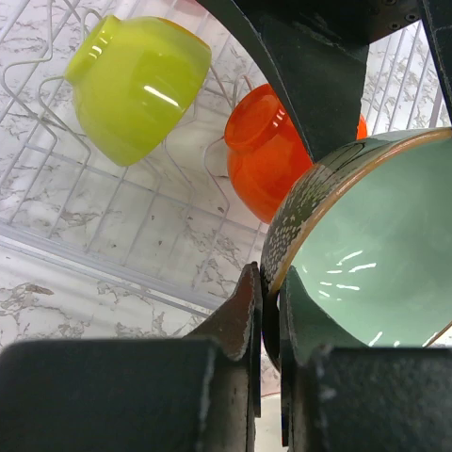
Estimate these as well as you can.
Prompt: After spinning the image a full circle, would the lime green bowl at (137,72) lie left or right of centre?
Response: Left.

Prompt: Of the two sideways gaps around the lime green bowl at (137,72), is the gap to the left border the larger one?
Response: No.

